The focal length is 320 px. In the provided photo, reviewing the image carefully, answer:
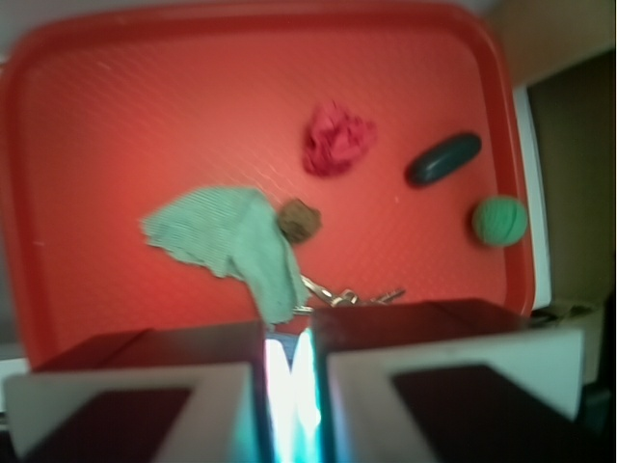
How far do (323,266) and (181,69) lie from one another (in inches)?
7.14

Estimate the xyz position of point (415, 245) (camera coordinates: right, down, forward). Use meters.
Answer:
(0.103, 0.008, 0.264)

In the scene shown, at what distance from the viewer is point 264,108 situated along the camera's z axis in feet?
0.785

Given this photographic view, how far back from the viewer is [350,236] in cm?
25.4

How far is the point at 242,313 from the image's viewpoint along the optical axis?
239 mm

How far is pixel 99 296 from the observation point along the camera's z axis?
223 mm

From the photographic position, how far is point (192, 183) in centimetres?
23.2

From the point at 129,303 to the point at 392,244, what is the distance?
20.7 centimetres

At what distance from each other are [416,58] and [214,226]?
0.722ft

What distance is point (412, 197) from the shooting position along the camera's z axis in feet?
0.862

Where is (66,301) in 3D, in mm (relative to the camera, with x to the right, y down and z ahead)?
(-163, 47, 219)

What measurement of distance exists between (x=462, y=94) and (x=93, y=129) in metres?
0.300

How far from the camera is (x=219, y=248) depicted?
229 mm

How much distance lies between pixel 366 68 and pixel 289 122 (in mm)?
80

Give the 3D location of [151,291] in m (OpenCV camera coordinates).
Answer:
(-0.103, 0.040, 0.229)

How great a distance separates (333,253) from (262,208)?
0.215ft

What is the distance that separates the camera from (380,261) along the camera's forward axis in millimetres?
259

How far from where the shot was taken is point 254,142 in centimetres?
23.9
